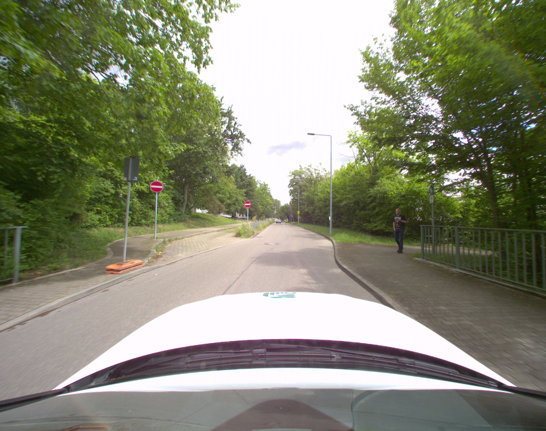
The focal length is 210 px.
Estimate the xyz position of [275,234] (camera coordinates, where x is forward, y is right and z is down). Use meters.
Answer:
(18.49, 0.27, 1.70)

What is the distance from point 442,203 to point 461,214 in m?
1.06

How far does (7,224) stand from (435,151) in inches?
455

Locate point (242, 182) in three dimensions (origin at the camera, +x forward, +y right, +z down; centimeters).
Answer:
(6989, -1016, -1099)

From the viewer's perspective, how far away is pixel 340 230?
60.7 ft

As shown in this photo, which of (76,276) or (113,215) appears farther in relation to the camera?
(113,215)

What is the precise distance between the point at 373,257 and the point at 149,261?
295 inches

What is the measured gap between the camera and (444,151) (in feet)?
21.0

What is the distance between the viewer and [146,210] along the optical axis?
47.2ft

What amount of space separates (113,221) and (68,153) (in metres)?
7.57

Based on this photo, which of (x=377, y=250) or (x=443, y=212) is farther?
(x=443, y=212)

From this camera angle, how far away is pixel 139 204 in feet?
43.8

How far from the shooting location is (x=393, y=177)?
552 inches

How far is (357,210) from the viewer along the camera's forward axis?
1598cm

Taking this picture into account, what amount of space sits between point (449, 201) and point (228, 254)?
41.8ft

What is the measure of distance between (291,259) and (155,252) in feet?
17.4

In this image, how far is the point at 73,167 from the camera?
6463mm

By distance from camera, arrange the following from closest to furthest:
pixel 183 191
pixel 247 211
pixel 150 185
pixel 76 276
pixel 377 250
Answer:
pixel 76 276
pixel 377 250
pixel 150 185
pixel 183 191
pixel 247 211

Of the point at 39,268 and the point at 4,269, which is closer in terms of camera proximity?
the point at 4,269

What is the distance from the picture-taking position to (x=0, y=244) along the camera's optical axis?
4.06m

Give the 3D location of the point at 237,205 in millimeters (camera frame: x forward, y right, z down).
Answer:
(54458, -9394, -2667)

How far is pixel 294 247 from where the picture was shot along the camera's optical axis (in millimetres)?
10327

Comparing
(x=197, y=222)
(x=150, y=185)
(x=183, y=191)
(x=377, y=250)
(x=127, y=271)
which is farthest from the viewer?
(x=197, y=222)
